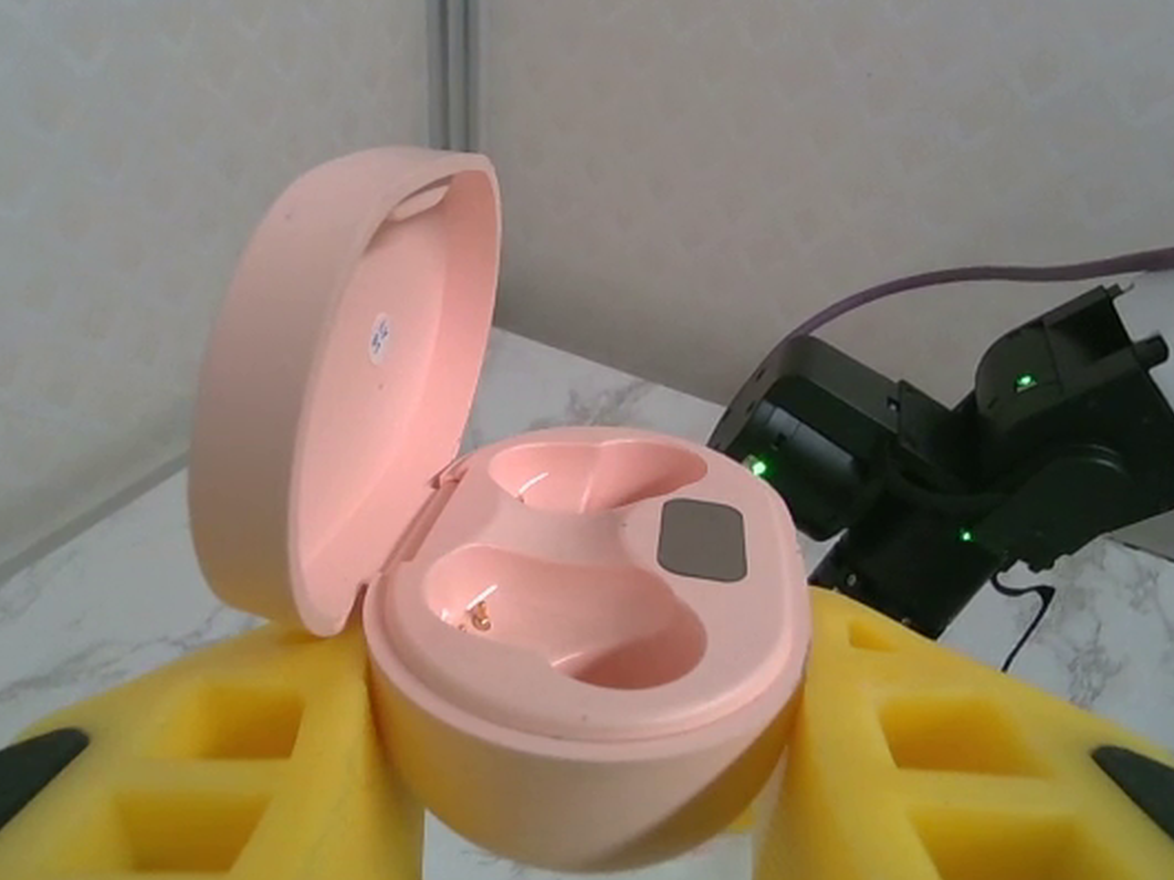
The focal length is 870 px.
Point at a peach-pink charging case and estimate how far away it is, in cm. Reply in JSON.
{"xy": [587, 613], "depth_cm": 8.2}
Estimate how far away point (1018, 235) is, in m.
0.65
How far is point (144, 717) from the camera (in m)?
0.07
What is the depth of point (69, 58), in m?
0.49
